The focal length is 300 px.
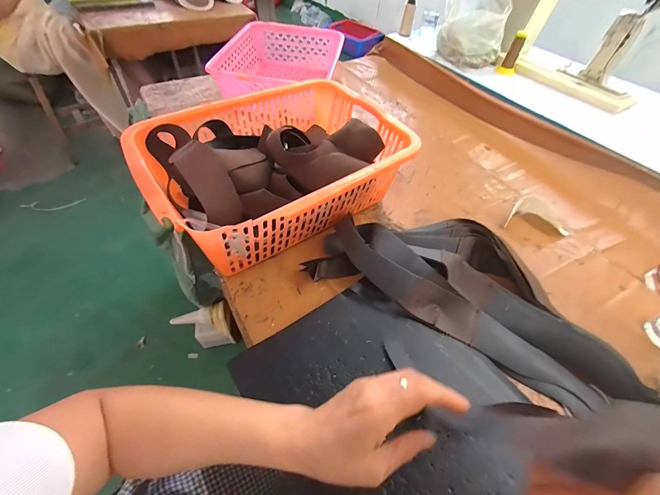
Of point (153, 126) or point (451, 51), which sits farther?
point (451, 51)

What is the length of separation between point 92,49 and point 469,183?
151.6 cm

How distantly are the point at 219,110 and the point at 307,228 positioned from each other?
0.308m

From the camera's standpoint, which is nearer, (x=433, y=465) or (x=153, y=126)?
(x=433, y=465)

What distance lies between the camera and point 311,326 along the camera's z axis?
17.87 inches

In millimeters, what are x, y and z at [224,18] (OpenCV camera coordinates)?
(-505, -1093, 1430)

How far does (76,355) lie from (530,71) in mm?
1812

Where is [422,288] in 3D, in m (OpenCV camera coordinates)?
(0.148, 0.066, 0.482)

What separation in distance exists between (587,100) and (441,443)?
3.450ft

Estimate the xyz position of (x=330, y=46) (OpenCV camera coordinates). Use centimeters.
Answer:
(0.2, -68.3, 101.5)

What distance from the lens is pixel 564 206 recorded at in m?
0.743

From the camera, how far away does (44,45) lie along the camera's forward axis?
1330 millimetres

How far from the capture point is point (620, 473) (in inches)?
7.35

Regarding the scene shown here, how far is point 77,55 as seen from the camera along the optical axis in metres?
1.433

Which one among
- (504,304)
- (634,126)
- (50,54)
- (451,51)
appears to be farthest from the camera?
(50,54)

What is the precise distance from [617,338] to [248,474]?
619 millimetres

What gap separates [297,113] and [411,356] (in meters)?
0.572

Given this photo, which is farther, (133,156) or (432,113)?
(432,113)

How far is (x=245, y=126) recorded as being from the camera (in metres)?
0.643

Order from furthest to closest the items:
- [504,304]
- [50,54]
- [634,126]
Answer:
1. [50,54]
2. [634,126]
3. [504,304]

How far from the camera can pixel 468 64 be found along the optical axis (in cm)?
101.1

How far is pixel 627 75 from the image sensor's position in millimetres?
1670

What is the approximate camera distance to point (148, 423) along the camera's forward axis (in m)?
0.282
